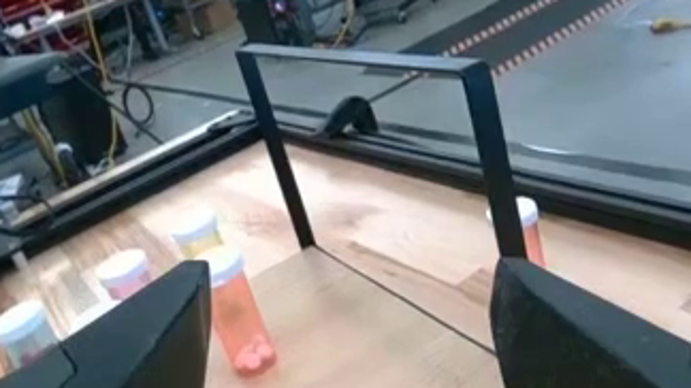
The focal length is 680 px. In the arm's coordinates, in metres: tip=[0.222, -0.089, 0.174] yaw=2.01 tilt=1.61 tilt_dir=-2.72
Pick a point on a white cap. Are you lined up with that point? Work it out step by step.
White cap: at (22, 318)
Spot straight below the gripper: below the picture
Gap right in the picture ≈ -0.186 m
Gap up in the picture ≈ 0.224 m
Picture right, in the arm's axes = (cos(yaw), sin(yaw)) = (cos(2.01), sin(2.01)) = (-0.425, 0.905)
Picture up, in the arm's axes = (-sin(yaw), cos(yaw)) = (-0.905, -0.425)
Move = gap right · picture right + gap up · picture up = -0.186 · (-0.425, 0.905) + 0.224 · (-0.905, -0.425) = (-0.124, -0.264) m
Goal = tip + move = (0.222, -0.089) + (-0.124, -0.264) = (0.098, -0.353) m
Distance to move = √((-0.124)² + (-0.264)²) = 0.292 m
Lined up (within 0.02 m)? 0.292 ≥ 0.02, so no
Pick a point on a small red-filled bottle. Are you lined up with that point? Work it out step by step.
Small red-filled bottle: at (235, 318)
Spot straight below the gripper: below the picture
Gap right in the picture ≈ -0.072 m
Gap up in the picture ≈ 0.208 m
Picture right, in the arm's axes = (cos(yaw), sin(yaw)) = (cos(2.01), sin(2.01)) = (-0.425, 0.905)
Picture up, in the arm's axes = (-sin(yaw), cos(yaw)) = (-0.905, -0.425)
Move = gap right · picture right + gap up · picture up = -0.072 · (-0.425, 0.905) + 0.208 · (-0.905, -0.425) = (-0.158, -0.154) m
Goal = tip + move = (0.222, -0.089) + (-0.158, -0.154) = (0.064, -0.243) m
Distance to move = √((-0.158)² + (-0.154)²) = 0.221 m
Lined up (within 0.02 m)? 0.221 ≥ 0.02, so no
